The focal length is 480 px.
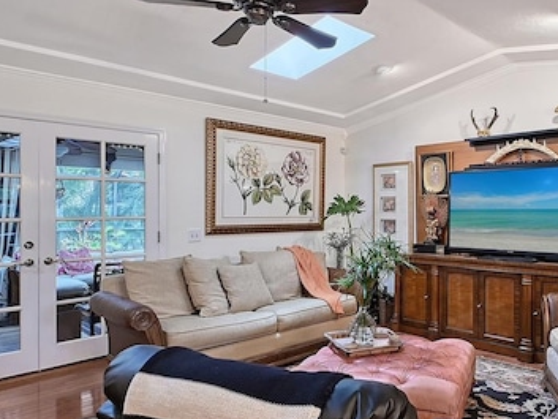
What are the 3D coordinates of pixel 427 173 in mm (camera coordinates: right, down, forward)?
(1653, -405, 5076)

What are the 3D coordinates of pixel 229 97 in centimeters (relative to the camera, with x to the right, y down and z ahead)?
(-45, -112, 488)

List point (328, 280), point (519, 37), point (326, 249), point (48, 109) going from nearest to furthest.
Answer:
point (519, 37)
point (48, 109)
point (328, 280)
point (326, 249)

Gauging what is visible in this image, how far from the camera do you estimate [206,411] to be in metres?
1.19

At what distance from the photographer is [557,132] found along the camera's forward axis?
3955mm

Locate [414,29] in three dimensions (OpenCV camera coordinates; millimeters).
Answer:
(1094, -1451, 3664)

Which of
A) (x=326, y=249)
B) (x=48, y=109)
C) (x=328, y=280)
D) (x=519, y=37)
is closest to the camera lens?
(x=519, y=37)

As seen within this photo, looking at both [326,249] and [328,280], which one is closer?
[328,280]

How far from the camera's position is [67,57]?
389cm

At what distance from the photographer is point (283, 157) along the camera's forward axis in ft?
18.3

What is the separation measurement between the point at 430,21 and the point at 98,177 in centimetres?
308

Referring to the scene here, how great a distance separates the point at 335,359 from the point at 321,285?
6.13 ft

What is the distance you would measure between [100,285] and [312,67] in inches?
102

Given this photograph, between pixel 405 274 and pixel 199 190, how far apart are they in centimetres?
231

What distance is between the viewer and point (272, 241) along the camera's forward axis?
18.1 ft

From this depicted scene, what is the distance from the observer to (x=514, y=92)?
433 centimetres

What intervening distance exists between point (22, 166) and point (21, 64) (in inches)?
30.4

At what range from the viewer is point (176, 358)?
1372mm

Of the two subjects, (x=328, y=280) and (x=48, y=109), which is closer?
(x=48, y=109)

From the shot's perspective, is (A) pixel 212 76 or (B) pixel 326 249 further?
(B) pixel 326 249

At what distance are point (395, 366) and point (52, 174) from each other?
3.12m

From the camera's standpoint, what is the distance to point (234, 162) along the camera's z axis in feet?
17.1

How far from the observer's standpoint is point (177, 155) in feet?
16.0
